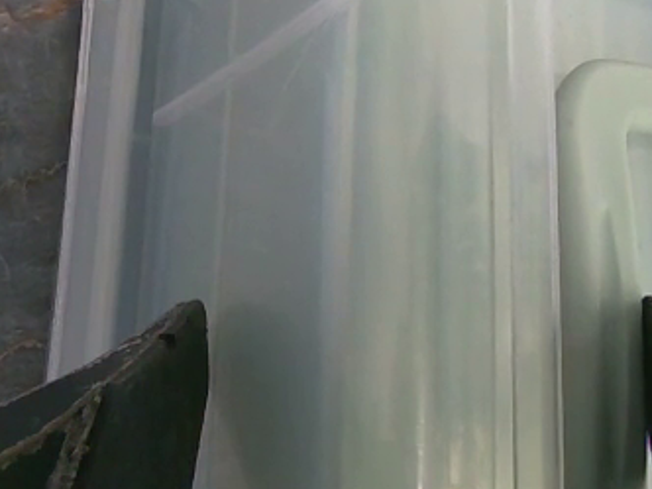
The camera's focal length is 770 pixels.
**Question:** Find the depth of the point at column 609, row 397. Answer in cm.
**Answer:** Estimated at 13.7 centimeters.

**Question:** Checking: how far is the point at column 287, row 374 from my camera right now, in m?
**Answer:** It's about 0.137 meters away.

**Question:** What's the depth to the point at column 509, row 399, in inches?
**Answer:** About 5.0 inches from the camera.

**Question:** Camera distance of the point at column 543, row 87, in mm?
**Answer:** It's roughly 148 millimeters from the lens.

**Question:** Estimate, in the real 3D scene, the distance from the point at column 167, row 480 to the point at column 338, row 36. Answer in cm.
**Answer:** approx 8.1 centimeters

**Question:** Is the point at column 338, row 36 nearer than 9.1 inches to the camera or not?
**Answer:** Yes

